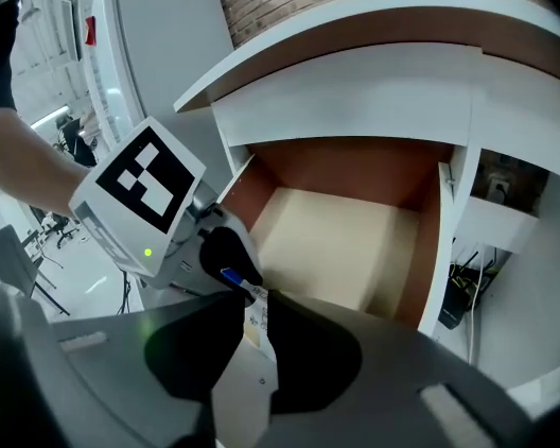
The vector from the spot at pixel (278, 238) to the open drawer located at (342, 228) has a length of 0.112 meters.
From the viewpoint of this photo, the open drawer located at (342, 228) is 0.255 meters away.
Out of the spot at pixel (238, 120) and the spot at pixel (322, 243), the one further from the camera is the spot at pixel (322, 243).
